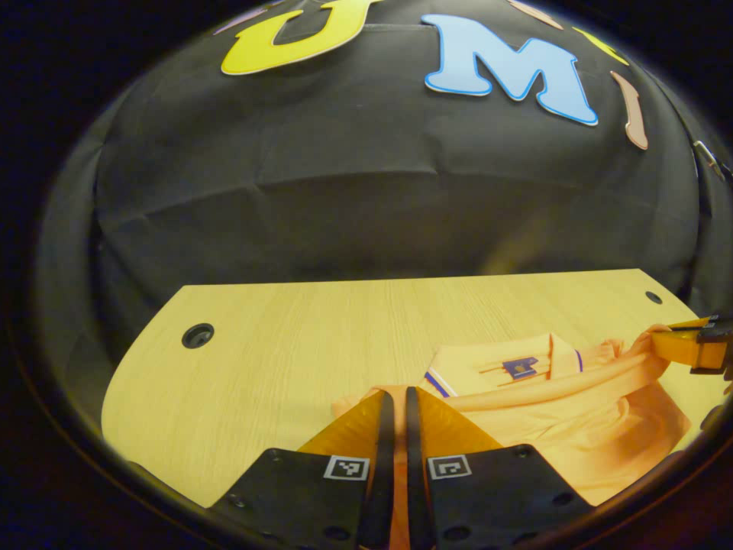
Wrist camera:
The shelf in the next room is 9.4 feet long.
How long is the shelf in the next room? 9.4 feet
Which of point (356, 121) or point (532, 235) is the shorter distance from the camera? point (356, 121)
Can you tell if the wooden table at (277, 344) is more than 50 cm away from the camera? No.
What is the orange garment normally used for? It is normally worn as clothing.
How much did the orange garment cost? Can't tell from the photo.
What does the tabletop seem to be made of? It seems to be made of wood or a wood-look laminate.
